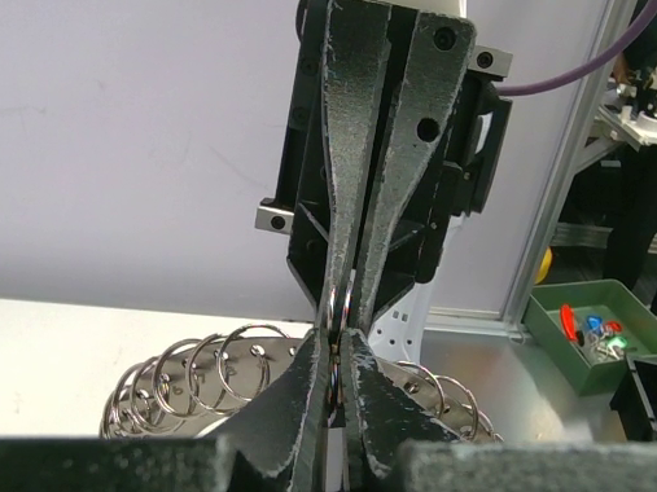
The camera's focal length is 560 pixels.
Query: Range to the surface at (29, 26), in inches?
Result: 28.9 in.
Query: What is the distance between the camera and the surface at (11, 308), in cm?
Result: 85.7 cm.
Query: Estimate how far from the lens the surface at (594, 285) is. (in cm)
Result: 97.7 cm.
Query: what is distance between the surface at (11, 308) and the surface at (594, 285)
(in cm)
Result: 96.0 cm.
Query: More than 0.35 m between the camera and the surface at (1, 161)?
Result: Yes.
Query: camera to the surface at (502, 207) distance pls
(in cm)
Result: 84.3 cm.
